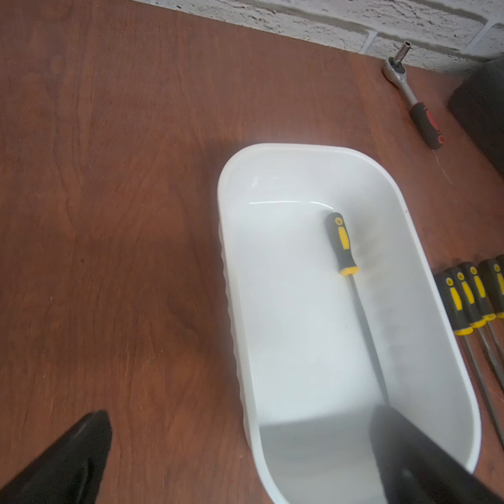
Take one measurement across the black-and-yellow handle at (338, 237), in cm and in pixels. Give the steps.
Physical span ≈ 6.4 cm
Opposite edges: (331, 213), (350, 274)
Span in pixels = sqrt((350 - 331)^2 + (274 - 213)^2) = 64 px
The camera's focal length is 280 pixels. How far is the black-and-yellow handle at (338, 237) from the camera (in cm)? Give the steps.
Distance from the camera = focal length * physical span / span in pixels = 280 * 6.4 / 64 = 28.0 cm
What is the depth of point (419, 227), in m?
0.33
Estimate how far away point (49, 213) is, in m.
0.24
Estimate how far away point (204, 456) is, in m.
0.20
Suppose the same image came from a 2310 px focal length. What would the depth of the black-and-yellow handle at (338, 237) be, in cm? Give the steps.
Distance from the camera = focal length * physical span / span in pixels = 2310 * 6.4 / 64 = 231.0 cm
